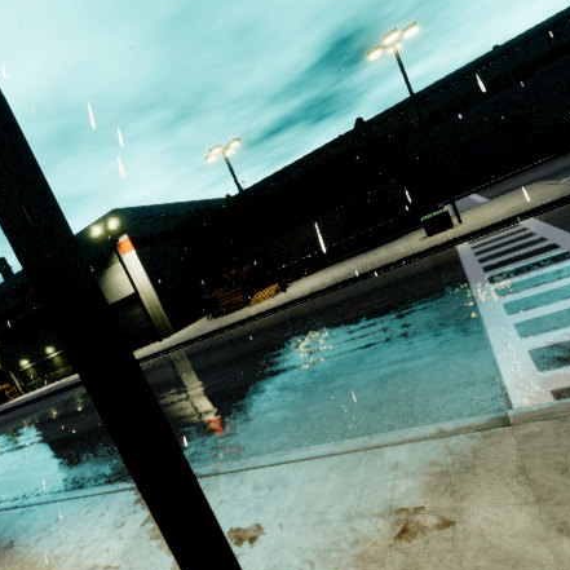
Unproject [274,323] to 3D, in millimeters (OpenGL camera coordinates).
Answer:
(-566, -1882, -19270)

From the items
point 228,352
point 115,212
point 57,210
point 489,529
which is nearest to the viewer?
point 57,210

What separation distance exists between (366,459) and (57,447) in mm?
12729

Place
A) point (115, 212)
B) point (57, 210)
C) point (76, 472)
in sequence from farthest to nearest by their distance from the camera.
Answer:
1. point (115, 212)
2. point (76, 472)
3. point (57, 210)

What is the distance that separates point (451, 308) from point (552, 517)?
7660 mm

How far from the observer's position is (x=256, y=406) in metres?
9.49

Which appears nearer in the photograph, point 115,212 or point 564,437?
point 564,437

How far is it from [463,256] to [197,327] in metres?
19.4

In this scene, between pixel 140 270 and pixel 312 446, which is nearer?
pixel 312 446

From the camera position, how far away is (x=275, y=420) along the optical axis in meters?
8.23

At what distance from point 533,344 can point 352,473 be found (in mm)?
4063

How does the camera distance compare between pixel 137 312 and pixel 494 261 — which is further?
pixel 137 312

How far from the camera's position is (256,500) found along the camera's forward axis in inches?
206

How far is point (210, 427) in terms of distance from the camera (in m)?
9.37

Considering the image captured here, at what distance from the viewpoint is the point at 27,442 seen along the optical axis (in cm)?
1645

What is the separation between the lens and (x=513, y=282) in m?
10.8

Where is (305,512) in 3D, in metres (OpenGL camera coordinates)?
(0.23, -2.65, -4.63)

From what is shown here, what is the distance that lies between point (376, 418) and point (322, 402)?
165cm

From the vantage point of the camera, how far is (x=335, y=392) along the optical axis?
27.8ft

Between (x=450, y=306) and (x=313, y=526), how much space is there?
7.85 metres

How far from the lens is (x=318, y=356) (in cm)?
1140

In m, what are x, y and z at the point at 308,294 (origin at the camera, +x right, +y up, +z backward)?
(1.11, -0.57, -21.91)

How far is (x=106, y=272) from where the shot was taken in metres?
33.7
